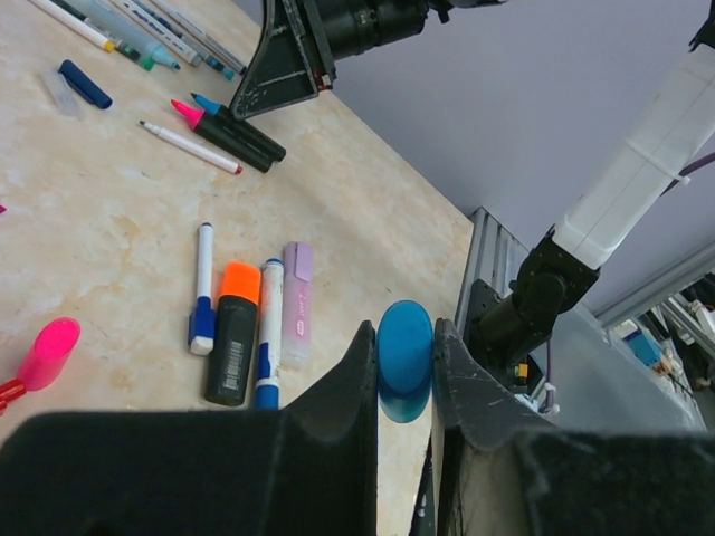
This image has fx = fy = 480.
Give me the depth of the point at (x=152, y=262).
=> 338 mm
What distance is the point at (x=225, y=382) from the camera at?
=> 302 mm
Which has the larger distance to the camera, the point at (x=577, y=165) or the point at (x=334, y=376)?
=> the point at (x=577, y=165)
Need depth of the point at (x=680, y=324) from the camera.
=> 1179 mm
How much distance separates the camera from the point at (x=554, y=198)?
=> 738 mm
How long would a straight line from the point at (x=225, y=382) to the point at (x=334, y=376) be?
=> 220 mm
